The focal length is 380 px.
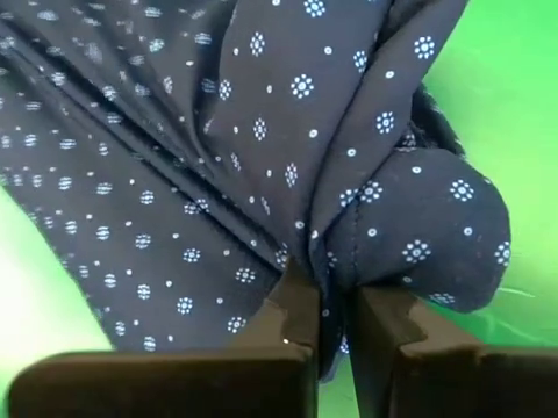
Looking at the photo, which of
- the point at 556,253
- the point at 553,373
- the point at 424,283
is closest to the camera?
the point at 553,373

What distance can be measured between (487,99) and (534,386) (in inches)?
5.78

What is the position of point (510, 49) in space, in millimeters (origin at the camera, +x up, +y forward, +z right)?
(66, 149, 96)

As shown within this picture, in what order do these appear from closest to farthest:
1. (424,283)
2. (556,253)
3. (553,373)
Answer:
(553,373), (424,283), (556,253)

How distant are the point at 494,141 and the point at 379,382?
0.389ft

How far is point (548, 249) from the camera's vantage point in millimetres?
136

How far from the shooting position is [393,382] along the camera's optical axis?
0.210 ft

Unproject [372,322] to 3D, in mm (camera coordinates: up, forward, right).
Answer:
(-22, 73, 18)

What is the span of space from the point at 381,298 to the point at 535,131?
0.386ft

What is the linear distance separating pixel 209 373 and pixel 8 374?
0.889ft

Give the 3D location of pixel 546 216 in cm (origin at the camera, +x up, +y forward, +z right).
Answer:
(-0.3, 13.7, 10.3)

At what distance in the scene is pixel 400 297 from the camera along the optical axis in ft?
0.236

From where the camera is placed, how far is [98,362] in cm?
3.5

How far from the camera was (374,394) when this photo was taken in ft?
0.250

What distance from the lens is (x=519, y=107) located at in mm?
146

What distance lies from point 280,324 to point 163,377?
3.1cm

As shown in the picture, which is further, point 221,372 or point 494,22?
point 494,22

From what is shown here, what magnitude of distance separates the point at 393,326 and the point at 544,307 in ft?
0.350

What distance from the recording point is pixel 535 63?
5.71 inches

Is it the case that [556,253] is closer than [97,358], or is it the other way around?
[97,358]

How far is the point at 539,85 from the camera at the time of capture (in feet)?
0.471

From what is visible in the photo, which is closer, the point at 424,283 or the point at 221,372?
the point at 221,372

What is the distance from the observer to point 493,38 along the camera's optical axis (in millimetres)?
152
